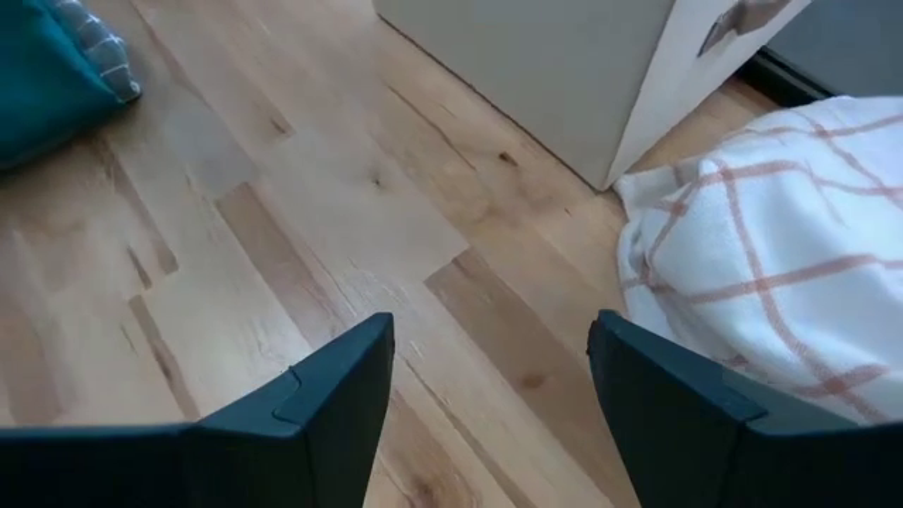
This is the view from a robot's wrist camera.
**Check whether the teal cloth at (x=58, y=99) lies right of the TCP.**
No

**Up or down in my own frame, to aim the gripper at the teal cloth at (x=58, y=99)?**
Up

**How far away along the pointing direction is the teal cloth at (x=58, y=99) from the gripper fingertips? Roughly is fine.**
~28 cm

